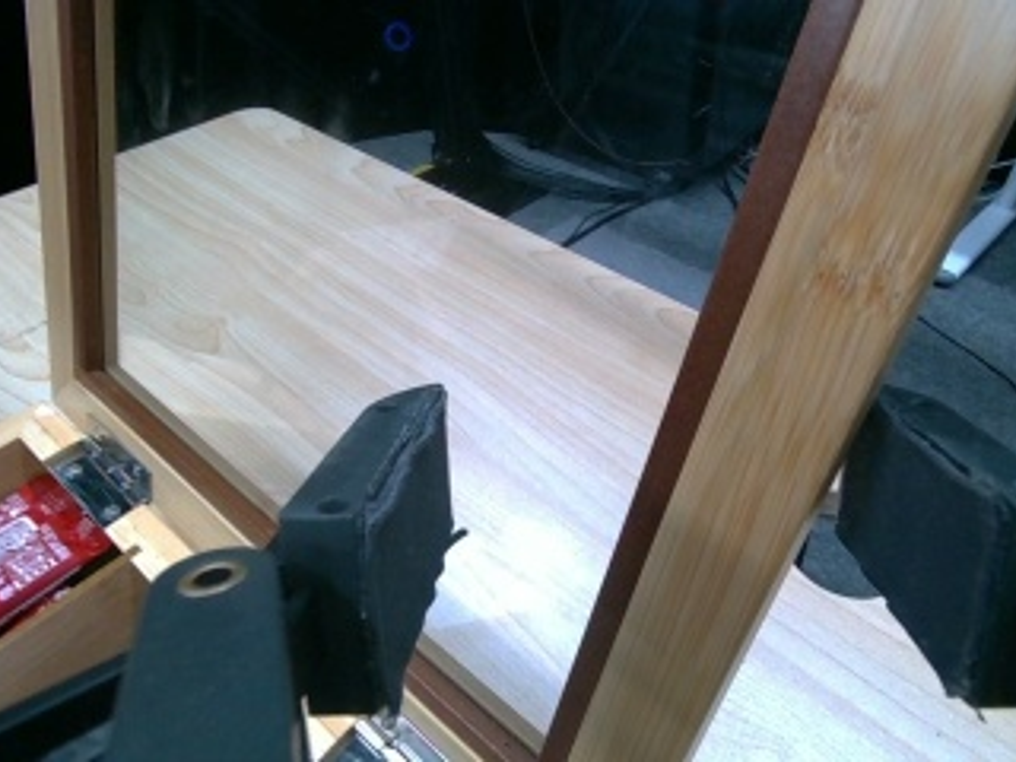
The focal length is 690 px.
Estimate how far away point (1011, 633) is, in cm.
7.1
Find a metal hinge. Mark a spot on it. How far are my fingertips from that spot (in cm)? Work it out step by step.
Where the fingertips would meet: pixel (640, 434), depth ≈ 11.2 cm
Metal hinge: pixel (103, 477), depth ≈ 20.5 cm
Forward = object depth − fingertip depth = 20.5 − 11.2 = 9.3 cm
Right of the fingertips ≈ -15.3 cm
Down from the fingertips ≈ 2.0 cm
Straight-line distance = √(forward² + right² + down²) = √(9.3² + (-15.3)² + 2.0²) = 18.0 cm
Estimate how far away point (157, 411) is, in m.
0.205
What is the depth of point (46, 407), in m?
0.222
